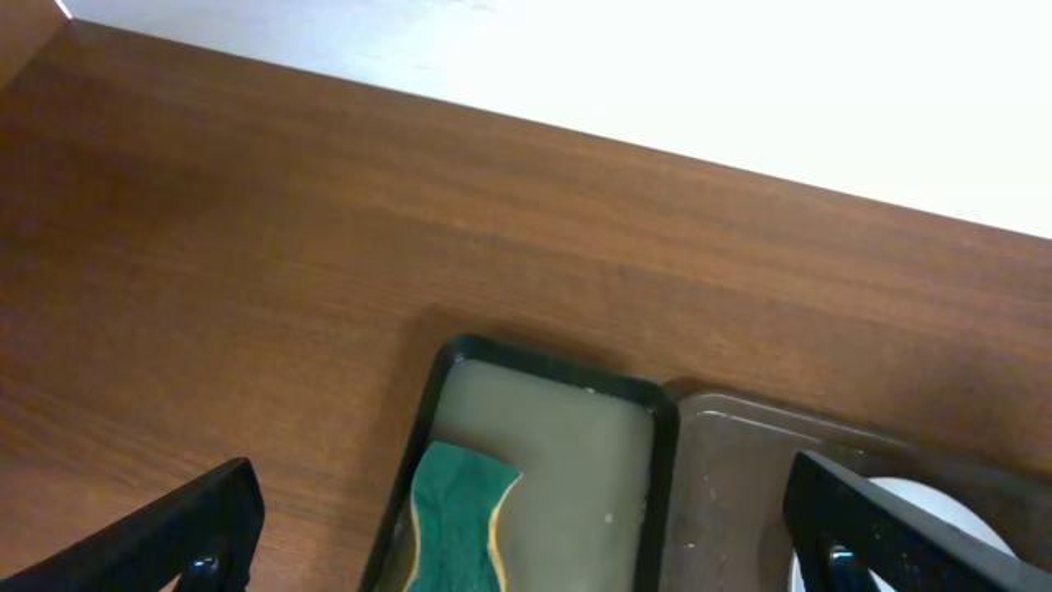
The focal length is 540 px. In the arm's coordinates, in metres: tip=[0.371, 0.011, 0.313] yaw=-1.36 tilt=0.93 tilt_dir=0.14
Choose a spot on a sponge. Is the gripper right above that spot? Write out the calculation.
Sponge: at (452, 518)
Spot straight below the gripper: (483, 547)
Error right in the picture ≈ -0.021 m
Error up in the picture ≈ 0.018 m
Picture right, in the arm's axes = (cos(yaw), sin(yaw)) = (cos(-1.36), sin(-1.36)) = (0.209, -0.978)
Picture up, in the arm's axes = (-sin(yaw), cos(yaw)) = (0.978, 0.209)
Move = error right * picture right + error up * picture up = -0.021 * (0.209, -0.978) + 0.018 * (0.978, 0.209) = (0.013, 0.024) m
Target = tip + move = (0.371, 0.011) + (0.013, 0.024) = (0.384, 0.035) m
Distance to move = sqrt(0.013^2 + 0.024^2) = 0.027 m
Lined up (within 0.02 m)? 0.027 >= 0.02, so no
